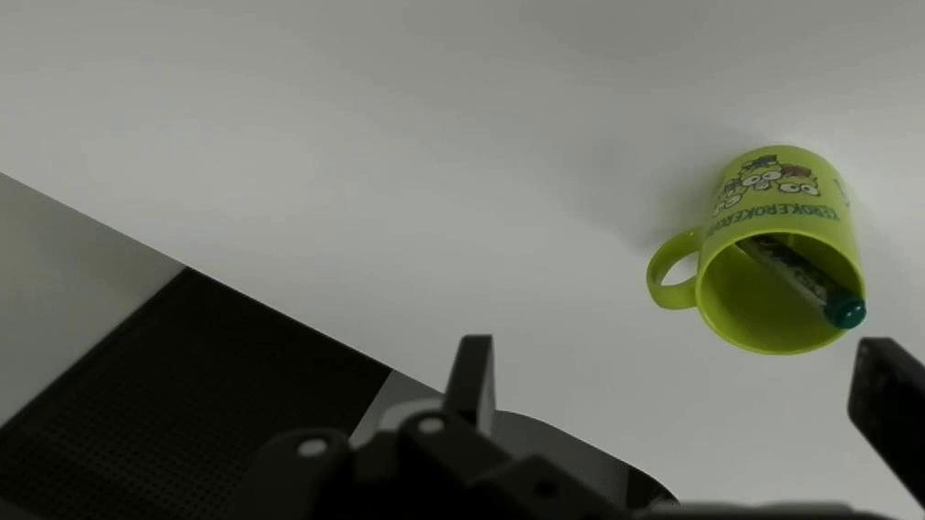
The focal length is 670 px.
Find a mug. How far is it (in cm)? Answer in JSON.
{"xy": [776, 190], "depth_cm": 35.8}
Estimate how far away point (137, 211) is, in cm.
58.4
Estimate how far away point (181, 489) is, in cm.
81.7
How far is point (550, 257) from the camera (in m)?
0.50
